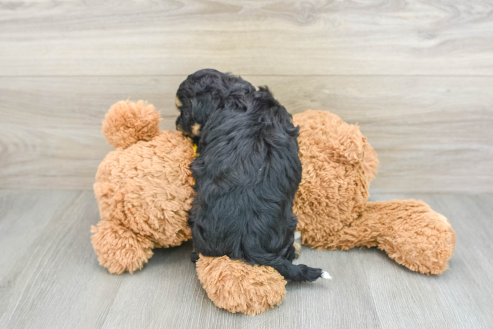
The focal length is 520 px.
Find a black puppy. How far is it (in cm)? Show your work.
Location: (241, 172)
Opposite edges: (216, 71), (285, 278)
Size in pixels = √((285 - 216)² + (278 - 71)²) = 218 px
Physical size ≈ 24.7 cm
Distance = focal length · physical size / size in pixels = 520 · 24.7 / 218 = 58.9 cm
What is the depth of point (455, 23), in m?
0.72
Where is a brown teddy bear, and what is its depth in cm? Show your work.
Location: (320, 206)
Opposite edges: (96, 191), (450, 226)
Size in pixels = √((450 - 96)² + (226 - 191)²) = 356 px
Physical size ≈ 44.2 cm
Distance = focal length · physical size / size in pixels = 520 · 44.2 / 356 = 64.6 cm
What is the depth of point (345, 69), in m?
0.75
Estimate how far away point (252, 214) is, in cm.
57.4
